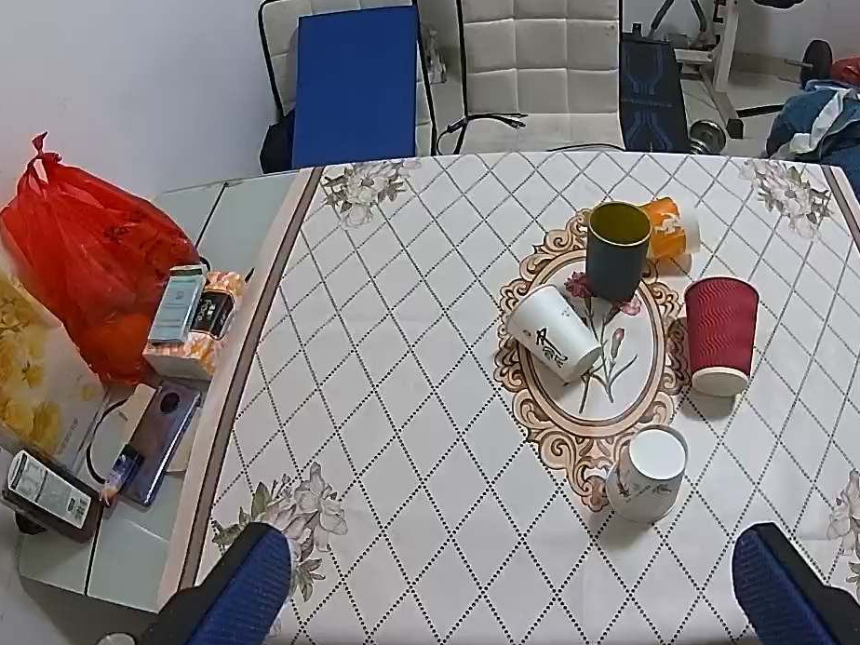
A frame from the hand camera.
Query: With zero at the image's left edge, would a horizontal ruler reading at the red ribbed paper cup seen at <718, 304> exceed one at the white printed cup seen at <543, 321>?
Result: yes
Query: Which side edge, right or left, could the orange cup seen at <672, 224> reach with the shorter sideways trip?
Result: right
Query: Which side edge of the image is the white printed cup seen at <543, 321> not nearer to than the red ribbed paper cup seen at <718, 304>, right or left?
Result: right
